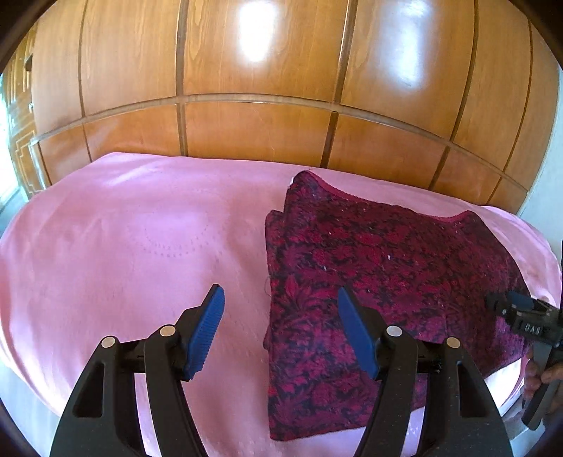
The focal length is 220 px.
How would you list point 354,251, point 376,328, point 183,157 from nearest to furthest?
point 376,328 → point 354,251 → point 183,157

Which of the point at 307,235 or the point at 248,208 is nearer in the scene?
the point at 307,235

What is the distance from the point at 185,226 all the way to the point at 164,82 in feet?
1.335

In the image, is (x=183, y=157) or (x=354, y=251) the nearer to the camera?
(x=354, y=251)

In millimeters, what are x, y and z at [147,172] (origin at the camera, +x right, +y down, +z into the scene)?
(-301, -139, 408)

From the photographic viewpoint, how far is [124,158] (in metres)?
0.462

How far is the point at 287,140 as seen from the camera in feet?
1.673

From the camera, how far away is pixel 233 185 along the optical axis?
1.276ft

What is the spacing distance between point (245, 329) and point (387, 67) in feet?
1.969

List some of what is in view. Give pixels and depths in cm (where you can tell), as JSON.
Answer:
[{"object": "glossy wooden wardrobe", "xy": [254, 63], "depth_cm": 37.8}, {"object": "pink bedsheet", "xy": [140, 224], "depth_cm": 28.2}, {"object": "sunlit carved panel", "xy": [19, 140]}]

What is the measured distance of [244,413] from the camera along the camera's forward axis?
0.128 meters

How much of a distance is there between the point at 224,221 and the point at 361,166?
42.4 centimetres

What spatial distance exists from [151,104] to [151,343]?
0.597 meters

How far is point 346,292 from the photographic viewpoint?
0.337 ft

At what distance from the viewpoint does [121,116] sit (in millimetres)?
422

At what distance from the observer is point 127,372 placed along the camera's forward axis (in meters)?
0.055

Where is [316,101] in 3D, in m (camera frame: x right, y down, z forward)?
(0.085, -0.316, 0.441)

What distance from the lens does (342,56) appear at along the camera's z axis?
36.0cm
